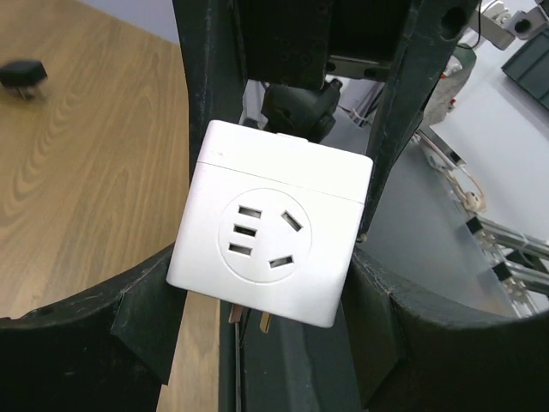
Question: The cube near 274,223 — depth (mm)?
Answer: 110

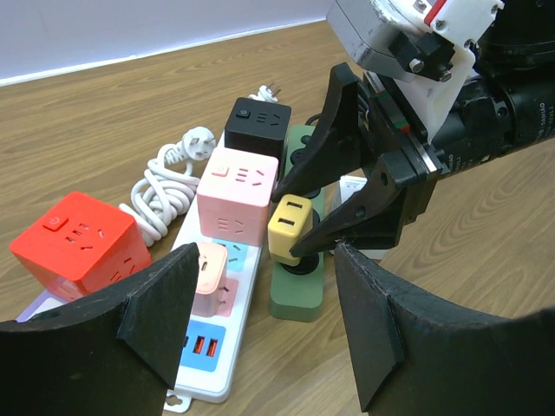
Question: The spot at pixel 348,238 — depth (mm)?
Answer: 251

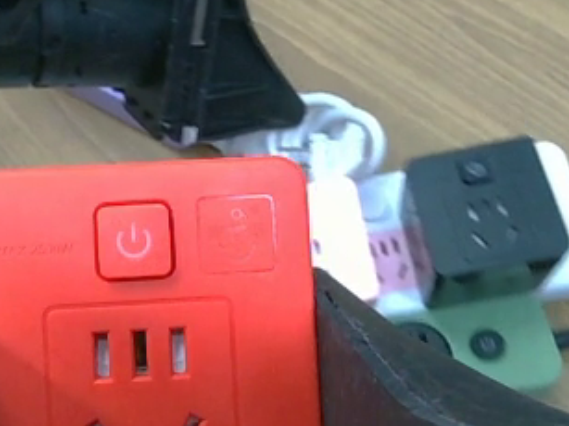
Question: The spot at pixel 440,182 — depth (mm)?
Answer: 349

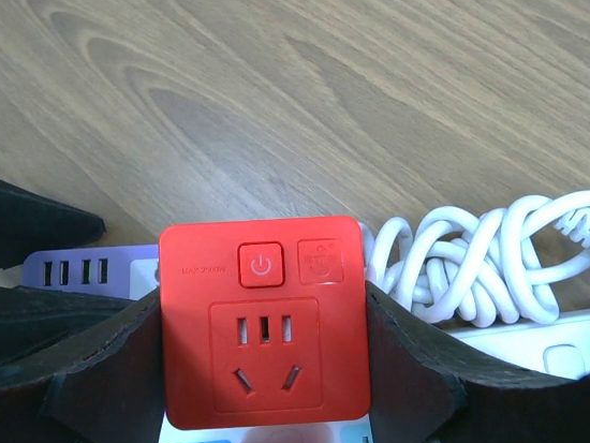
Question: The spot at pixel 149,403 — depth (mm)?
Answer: 110

